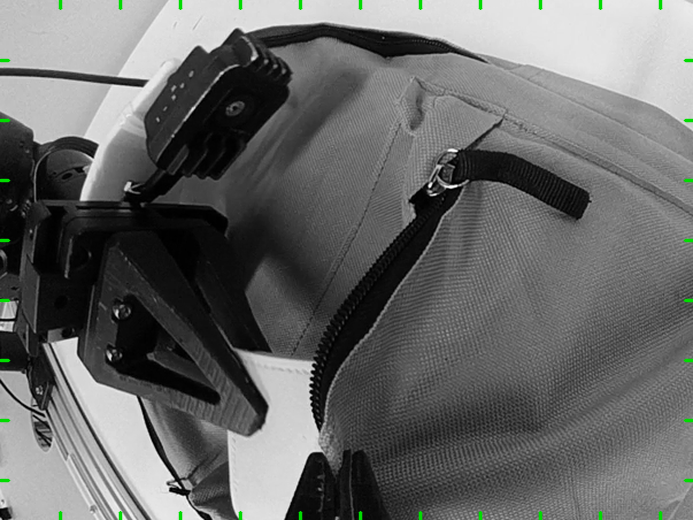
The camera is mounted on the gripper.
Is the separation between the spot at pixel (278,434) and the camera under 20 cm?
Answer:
Yes.
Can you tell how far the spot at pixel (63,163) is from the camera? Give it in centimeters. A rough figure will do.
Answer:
Looks like 17 cm.
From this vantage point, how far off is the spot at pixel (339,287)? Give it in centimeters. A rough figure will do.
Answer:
About 18 cm from the camera.
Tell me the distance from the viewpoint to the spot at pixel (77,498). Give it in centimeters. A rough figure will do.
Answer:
I'd say 38 cm.
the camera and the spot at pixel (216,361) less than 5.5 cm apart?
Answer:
No.
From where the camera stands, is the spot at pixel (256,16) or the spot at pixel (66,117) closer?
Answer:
It's the spot at pixel (256,16).
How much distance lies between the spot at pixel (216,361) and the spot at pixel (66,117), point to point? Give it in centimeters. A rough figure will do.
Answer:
Looks like 63 cm.
